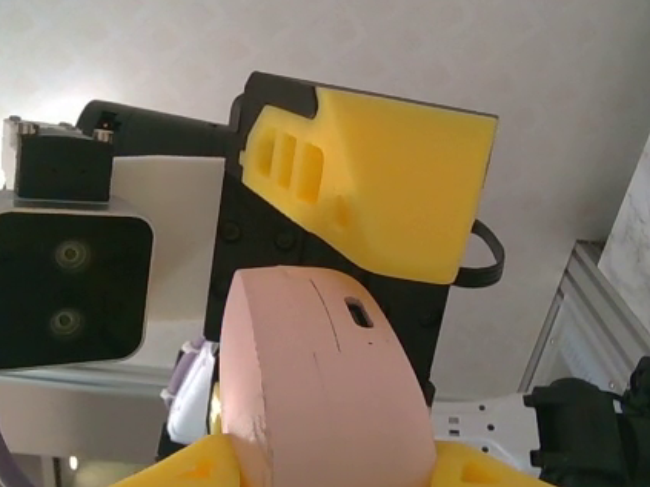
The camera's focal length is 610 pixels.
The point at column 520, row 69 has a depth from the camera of 0.67 meters.
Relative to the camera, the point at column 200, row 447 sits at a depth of 0.09 meters.
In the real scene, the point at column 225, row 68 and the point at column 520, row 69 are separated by 0.33 meters, point to point.
